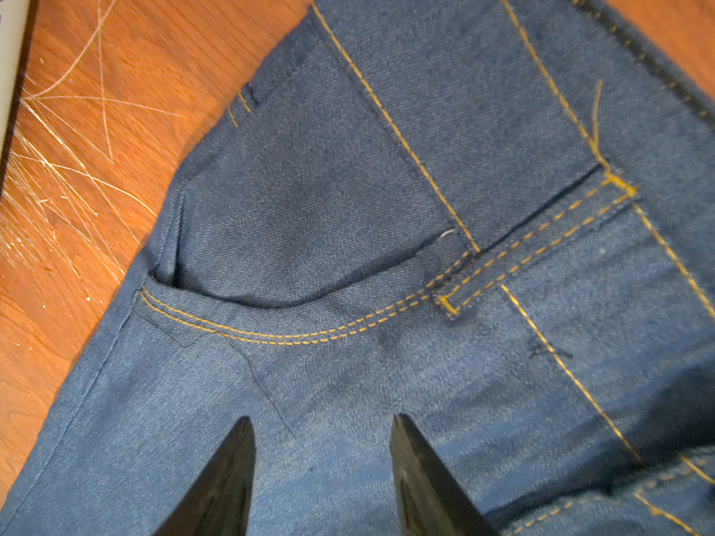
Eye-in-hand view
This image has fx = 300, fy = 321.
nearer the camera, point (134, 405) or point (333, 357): point (333, 357)
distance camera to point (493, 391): 12cm
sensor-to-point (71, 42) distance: 11cm
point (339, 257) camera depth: 12cm
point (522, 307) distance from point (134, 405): 21cm
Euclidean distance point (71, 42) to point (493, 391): 22cm
